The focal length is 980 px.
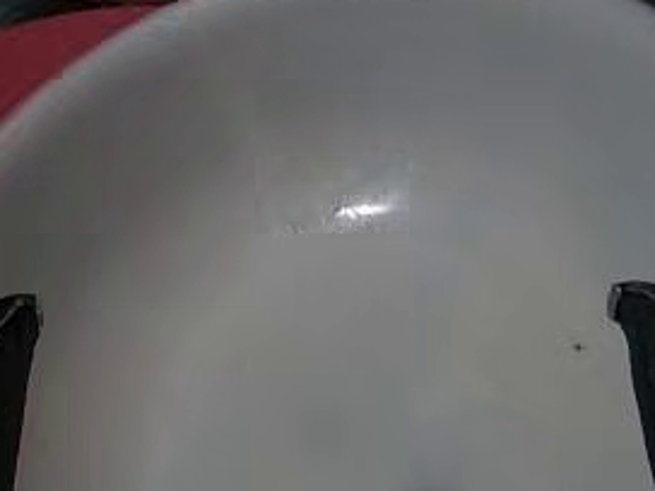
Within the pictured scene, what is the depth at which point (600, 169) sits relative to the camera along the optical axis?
0.170 m

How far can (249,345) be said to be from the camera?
7.69 inches

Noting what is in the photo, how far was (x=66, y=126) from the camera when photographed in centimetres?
18.9

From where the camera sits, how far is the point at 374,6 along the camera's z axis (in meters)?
0.184

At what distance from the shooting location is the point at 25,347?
10.4 cm

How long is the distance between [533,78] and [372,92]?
0.110ft

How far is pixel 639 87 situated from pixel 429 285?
0.056 m

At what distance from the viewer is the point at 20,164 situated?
18.5 centimetres

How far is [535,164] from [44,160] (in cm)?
9.4

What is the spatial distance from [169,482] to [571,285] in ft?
0.266

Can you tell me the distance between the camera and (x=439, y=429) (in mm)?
177

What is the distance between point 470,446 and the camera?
0.173 metres

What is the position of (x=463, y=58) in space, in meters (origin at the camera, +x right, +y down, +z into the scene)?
(0.025, -0.036, 0.183)

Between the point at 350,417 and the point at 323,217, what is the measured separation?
0.143ft

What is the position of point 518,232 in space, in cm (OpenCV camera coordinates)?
(3.5, -0.3, 18.4)

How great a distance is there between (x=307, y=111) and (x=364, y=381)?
0.055 m

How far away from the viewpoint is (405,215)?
19.9 cm

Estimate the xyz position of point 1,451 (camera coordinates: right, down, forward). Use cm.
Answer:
(-3.1, 2.0, 9.3)
